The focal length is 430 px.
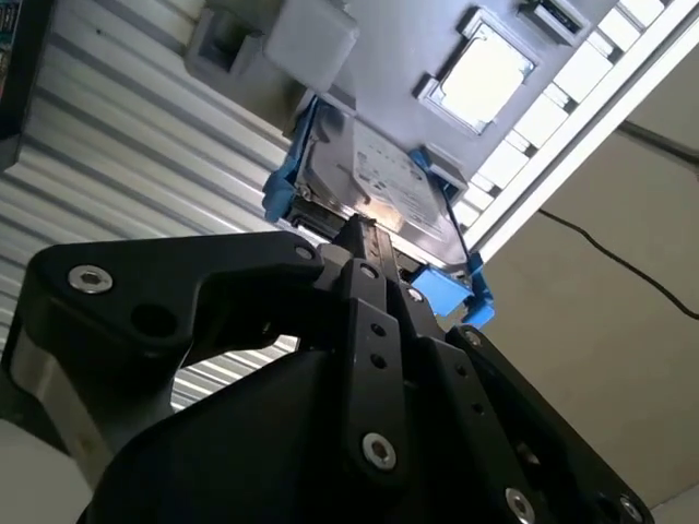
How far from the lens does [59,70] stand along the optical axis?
0.297m

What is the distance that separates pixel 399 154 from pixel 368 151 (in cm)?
4.5

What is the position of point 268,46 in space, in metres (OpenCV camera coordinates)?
(-0.029, -0.078, 0.158)

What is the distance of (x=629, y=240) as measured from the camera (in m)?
1.304

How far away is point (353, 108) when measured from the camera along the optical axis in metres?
0.283

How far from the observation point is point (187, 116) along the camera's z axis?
312mm

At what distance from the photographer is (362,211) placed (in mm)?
189

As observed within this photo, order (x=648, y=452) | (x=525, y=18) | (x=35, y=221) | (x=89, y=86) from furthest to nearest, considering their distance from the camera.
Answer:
(x=648, y=452) > (x=35, y=221) > (x=89, y=86) > (x=525, y=18)

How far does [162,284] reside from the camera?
79 mm

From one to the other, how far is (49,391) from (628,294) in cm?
167.3

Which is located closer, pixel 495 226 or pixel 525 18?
pixel 525 18

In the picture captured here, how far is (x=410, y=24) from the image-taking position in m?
0.273

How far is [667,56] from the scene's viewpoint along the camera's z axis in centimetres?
29.0

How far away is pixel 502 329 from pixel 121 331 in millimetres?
1565

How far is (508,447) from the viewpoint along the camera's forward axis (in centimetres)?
7.8

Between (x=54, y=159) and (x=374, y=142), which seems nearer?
(x=374, y=142)

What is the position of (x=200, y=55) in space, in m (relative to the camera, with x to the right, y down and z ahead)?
(-0.087, -0.121, 0.253)

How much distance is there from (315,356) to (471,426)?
0.033 meters

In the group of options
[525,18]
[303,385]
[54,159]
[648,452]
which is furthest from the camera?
[648,452]

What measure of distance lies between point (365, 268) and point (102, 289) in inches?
2.77

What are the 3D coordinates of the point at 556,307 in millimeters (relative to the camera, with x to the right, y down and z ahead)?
(704, 160, 1451)

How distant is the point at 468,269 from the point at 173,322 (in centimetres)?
16.1

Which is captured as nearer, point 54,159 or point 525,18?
point 525,18
